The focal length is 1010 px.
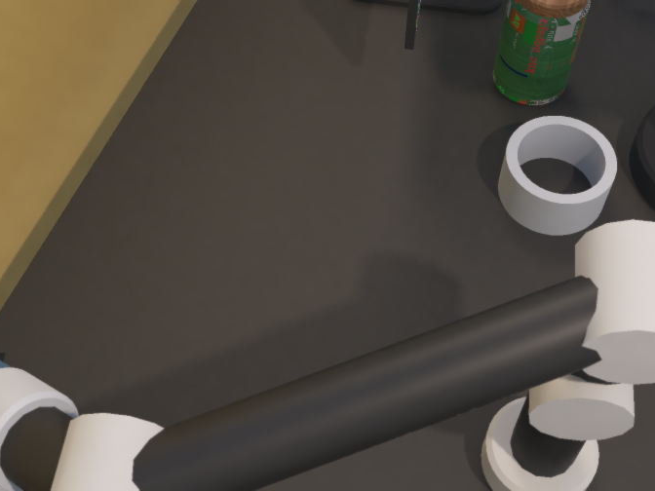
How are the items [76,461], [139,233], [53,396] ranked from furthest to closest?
[139,233], [53,396], [76,461]

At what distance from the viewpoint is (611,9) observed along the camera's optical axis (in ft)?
3.38

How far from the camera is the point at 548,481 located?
0.72m

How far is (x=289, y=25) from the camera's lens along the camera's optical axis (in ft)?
3.33

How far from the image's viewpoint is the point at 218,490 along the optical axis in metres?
0.53

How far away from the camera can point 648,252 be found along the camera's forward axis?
0.54 metres

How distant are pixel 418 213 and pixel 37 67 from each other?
0.35 m

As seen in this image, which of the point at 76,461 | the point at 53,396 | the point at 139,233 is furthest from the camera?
the point at 139,233

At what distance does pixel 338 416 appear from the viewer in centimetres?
53.0

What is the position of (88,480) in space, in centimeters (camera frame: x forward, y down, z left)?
(52.5, 12.2, 12.4)

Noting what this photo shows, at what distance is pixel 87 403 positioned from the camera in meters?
0.79

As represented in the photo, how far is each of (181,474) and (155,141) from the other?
1.525ft

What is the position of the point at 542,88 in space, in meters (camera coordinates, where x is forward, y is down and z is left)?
(0.931, -0.146, -0.199)

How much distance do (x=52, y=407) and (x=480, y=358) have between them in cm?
25.2

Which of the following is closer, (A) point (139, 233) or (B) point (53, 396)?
(B) point (53, 396)

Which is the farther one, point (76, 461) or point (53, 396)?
point (53, 396)

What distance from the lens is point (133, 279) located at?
2.801ft

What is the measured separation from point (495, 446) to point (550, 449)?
63 millimetres

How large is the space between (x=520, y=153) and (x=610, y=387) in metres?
0.35

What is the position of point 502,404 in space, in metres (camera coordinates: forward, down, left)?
(0.792, 0.126, -0.138)

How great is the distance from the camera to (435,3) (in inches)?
40.08

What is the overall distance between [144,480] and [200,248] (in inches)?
14.22
